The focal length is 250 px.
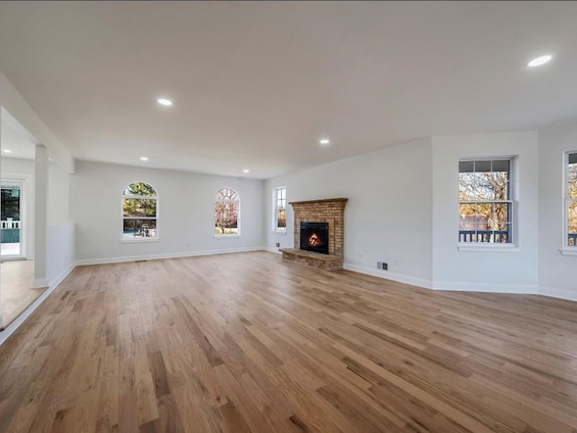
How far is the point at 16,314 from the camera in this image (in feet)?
9.14

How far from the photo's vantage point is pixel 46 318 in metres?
3.01

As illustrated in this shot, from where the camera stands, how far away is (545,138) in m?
3.84

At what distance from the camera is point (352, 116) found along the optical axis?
3.36 m

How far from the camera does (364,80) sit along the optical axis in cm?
244

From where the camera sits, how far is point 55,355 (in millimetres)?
2213

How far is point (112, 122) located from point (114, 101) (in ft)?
2.67

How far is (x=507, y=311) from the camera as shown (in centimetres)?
320

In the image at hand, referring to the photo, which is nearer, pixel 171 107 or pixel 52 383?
pixel 52 383

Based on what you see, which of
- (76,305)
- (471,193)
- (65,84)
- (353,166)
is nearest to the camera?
(65,84)

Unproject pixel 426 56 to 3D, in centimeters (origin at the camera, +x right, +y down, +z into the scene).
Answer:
(116, -135, 208)

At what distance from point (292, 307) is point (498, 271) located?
3500 millimetres

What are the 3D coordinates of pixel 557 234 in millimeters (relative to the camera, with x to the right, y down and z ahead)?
(4111, 274, 3755)

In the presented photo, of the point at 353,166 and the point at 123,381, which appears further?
the point at 353,166

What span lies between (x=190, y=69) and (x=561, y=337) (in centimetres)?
453

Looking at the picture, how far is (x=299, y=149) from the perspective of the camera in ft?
16.4

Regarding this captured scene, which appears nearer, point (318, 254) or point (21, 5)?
point (21, 5)

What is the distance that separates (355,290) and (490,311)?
1770 millimetres

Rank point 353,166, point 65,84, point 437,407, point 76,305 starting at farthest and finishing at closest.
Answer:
1. point 353,166
2. point 76,305
3. point 65,84
4. point 437,407

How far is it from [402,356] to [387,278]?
2848 millimetres

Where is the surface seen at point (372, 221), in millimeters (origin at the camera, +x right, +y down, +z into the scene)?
(1762, 97, 5201)

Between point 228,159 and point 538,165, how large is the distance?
5.76 meters

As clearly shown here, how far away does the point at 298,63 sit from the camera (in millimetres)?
2196
